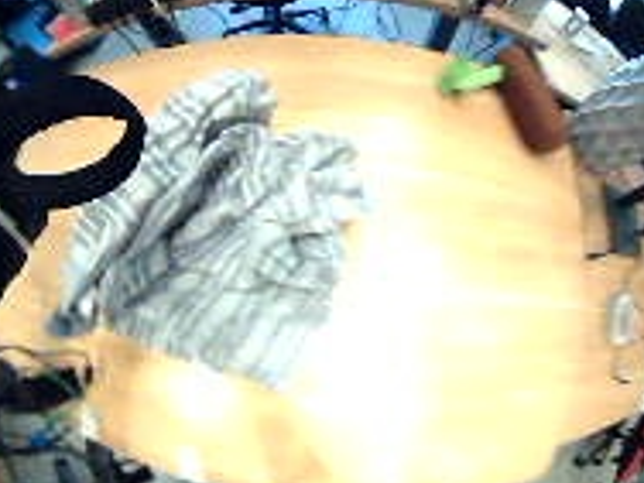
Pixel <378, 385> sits 25.0 cm from the camera.
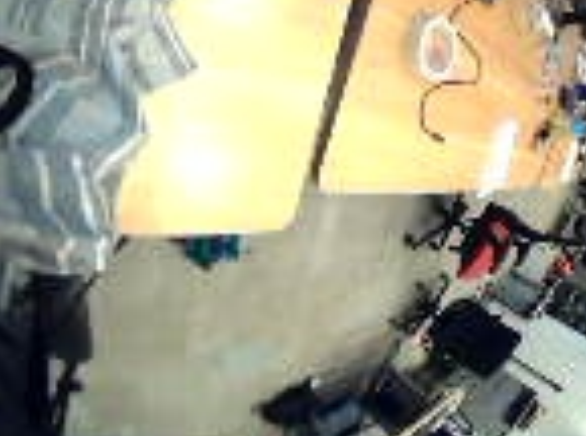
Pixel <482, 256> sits 157.9 cm from the camera.
